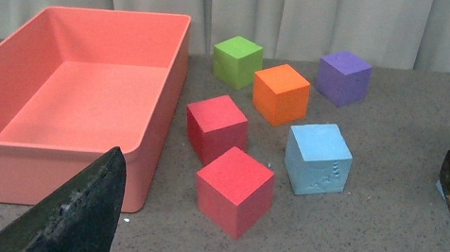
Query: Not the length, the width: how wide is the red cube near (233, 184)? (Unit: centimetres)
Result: 8.5 cm.
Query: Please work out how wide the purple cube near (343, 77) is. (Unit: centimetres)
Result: 8.0 cm.
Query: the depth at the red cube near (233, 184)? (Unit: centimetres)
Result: 38.3 cm.
